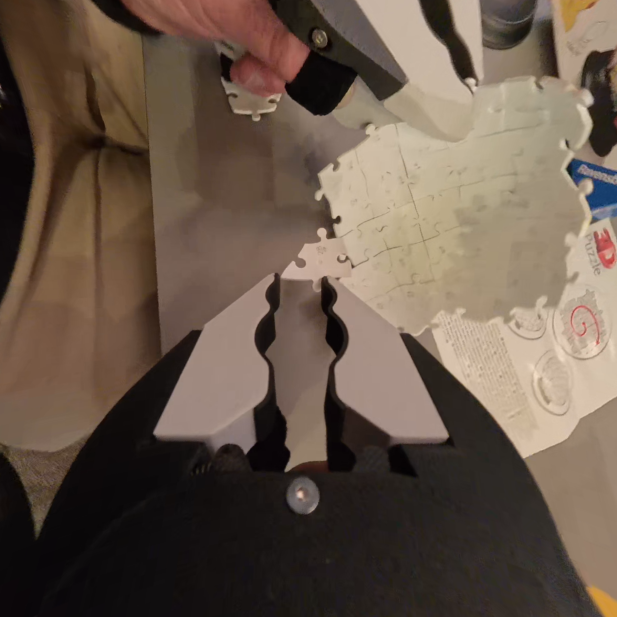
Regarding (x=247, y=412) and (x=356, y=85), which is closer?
(x=247, y=412)

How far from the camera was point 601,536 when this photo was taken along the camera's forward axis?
0.794 feet

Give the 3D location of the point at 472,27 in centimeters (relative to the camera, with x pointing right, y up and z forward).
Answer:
(7.1, 12.2, 12.0)

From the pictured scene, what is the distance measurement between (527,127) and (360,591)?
0.573 feet

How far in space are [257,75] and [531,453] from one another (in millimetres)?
323

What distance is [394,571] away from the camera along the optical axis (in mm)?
42

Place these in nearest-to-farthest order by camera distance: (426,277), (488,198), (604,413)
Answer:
(488,198) → (426,277) → (604,413)

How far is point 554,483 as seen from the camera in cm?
23.3

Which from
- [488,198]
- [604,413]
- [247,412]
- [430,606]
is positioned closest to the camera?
[430,606]

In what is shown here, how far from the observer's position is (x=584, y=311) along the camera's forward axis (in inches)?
9.78

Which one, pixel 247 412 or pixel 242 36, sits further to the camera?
pixel 242 36

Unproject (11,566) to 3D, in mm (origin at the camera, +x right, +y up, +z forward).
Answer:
(-109, -95, 100)

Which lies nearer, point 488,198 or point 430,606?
point 430,606

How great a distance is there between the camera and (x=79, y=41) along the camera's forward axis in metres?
0.180

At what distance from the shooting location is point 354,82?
124 mm

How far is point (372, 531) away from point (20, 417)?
0.737 feet

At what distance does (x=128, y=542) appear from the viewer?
43 mm

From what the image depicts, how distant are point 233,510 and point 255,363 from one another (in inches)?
1.52

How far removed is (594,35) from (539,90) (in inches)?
8.11

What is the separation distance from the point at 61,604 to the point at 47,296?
0.187 meters

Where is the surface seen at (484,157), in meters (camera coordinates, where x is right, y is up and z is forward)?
(0.094, 0.081, 0.150)

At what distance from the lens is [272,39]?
10.8 centimetres

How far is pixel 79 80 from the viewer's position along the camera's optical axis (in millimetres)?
183
